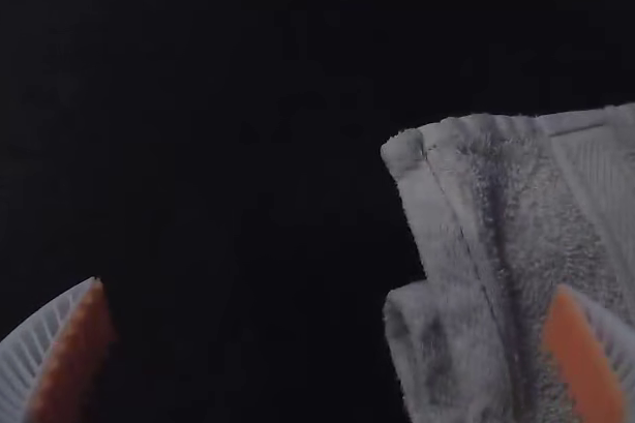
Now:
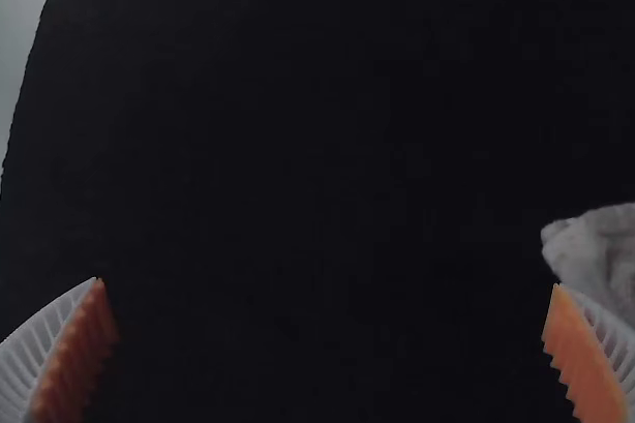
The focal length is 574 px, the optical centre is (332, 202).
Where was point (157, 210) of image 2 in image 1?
[111, 70]
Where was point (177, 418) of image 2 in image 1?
[124, 341]
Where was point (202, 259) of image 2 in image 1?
[163, 128]
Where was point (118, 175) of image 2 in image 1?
[68, 33]
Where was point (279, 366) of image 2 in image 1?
[261, 271]
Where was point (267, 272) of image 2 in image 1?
[247, 145]
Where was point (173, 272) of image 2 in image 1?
[125, 146]
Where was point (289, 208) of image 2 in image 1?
[277, 67]
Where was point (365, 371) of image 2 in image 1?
[375, 280]
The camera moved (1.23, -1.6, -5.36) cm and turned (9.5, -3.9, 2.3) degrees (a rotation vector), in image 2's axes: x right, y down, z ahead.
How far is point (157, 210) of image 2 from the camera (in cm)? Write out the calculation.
In image 1: (111, 70)
Lens distortion: too large to triangulate
Estimated depth: about 25.1 cm
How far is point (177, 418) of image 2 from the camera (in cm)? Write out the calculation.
In image 1: (124, 341)
Lens distortion: too large to triangulate
Estimated depth: about 20.4 cm
